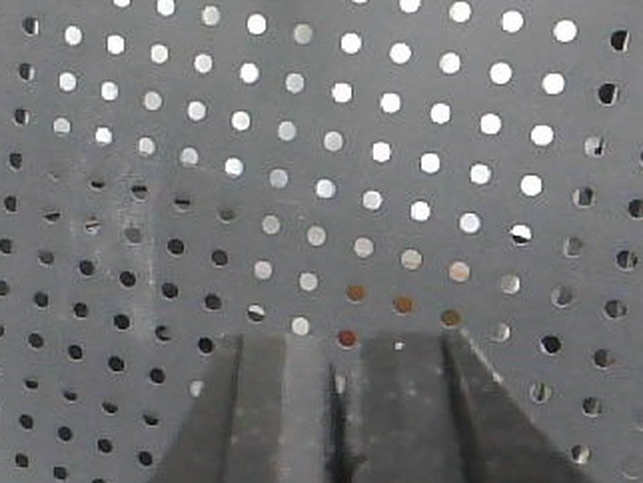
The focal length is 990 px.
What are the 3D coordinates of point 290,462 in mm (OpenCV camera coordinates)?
(-3, 19, 89)

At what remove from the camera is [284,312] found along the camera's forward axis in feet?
1.13

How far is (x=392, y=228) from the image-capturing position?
32.5 cm

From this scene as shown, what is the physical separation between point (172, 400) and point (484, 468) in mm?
292

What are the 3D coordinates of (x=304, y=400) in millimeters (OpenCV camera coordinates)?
(-2, 15, 99)

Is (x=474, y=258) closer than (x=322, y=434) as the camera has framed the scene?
No

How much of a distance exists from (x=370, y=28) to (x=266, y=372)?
0.22m

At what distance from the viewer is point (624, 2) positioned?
0.938ft

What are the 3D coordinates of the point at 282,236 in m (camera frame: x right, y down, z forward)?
(-0.013, -0.002, 0.337)

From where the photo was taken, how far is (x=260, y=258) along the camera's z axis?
0.34m

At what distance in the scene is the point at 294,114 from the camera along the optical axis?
324mm

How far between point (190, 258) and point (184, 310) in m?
0.02

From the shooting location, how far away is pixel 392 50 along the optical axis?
31.0cm

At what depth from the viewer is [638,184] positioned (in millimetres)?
299

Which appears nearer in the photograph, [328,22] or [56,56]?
[328,22]

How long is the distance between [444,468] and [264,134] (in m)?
0.25

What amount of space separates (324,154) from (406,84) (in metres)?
0.04

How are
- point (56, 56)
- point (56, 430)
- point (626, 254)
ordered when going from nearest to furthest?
point (626, 254) → point (56, 56) → point (56, 430)

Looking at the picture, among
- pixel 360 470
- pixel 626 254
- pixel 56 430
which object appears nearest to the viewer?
pixel 360 470

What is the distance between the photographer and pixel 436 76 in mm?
308

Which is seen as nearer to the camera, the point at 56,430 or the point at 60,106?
the point at 60,106

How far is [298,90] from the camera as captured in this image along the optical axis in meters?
0.32

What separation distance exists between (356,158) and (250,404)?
0.752 ft
